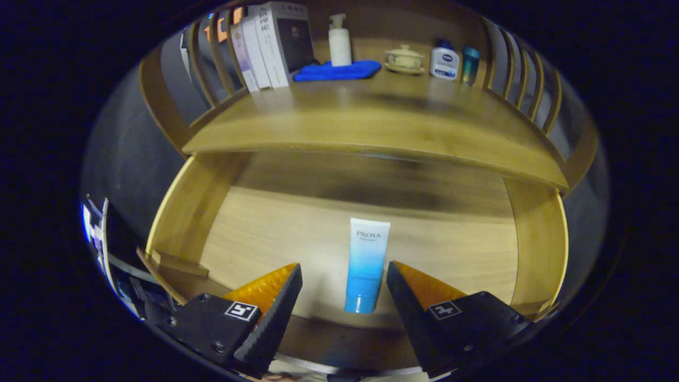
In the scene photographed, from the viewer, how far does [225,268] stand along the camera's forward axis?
0.185 metres

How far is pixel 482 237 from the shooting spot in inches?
6.60

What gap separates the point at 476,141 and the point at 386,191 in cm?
14.1

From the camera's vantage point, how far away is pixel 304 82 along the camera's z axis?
0.843ft

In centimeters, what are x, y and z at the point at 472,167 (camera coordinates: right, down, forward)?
(10.3, -2.2, 10.9)

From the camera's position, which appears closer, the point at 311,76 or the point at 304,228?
the point at 304,228

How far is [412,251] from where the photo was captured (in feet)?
0.582

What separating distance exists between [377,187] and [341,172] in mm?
61

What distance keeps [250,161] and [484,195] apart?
1.362ft

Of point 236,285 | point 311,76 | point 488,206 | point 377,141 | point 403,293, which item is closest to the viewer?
point 403,293

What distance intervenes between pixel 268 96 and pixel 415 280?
33.0 cm

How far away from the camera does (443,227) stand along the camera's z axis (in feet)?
0.617

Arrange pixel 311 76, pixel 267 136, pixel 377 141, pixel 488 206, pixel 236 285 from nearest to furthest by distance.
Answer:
pixel 377 141
pixel 267 136
pixel 236 285
pixel 488 206
pixel 311 76

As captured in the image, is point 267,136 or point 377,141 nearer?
point 377,141

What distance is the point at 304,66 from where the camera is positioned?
271 mm

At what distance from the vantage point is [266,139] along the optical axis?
14.4 cm

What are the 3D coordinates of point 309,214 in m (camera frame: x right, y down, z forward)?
(-0.039, 0.034, 0.228)

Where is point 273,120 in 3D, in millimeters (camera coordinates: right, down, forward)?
(-71, -86, 166)

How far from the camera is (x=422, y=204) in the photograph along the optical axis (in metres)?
0.213

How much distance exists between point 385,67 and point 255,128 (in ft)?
1.042

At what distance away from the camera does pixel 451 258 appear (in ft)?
0.531

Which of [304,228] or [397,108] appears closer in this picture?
[397,108]

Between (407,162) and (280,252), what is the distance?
238 millimetres
